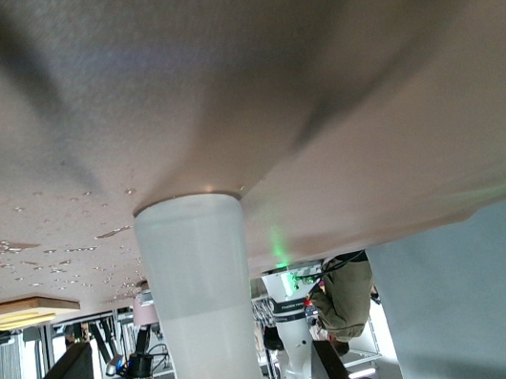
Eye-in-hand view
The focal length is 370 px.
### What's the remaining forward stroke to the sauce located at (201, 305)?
4.3 cm

